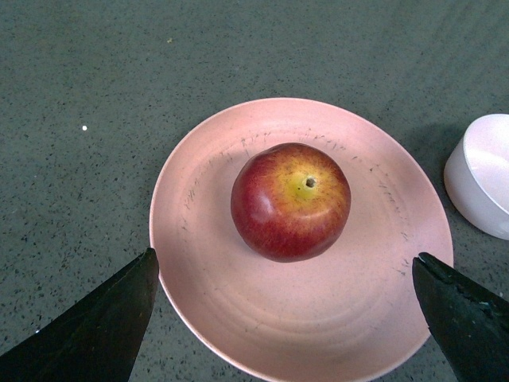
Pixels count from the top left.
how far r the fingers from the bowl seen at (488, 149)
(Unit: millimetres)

300 mm

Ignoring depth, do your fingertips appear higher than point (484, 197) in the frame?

no

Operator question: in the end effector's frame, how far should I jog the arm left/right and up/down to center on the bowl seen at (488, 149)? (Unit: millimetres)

right by 216 mm / down by 42 mm

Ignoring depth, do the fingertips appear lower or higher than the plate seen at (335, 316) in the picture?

higher

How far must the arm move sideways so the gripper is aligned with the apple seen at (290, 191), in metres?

right by 0.013 m

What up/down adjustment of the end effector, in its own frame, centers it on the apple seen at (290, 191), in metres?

down by 0.021 m

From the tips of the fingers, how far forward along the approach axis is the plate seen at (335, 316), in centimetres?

7.0 cm

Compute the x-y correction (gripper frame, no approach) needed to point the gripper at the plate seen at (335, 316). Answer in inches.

right by 1.9 in / down by 4.4 in

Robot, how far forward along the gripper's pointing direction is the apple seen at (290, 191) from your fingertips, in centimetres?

8.4 cm

